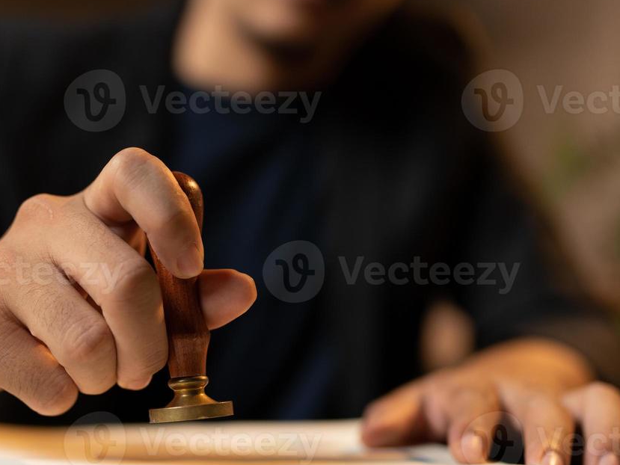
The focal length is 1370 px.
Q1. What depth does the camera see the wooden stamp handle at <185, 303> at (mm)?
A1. 409 mm.

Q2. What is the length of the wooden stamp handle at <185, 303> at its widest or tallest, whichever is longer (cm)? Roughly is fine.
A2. 6 cm.

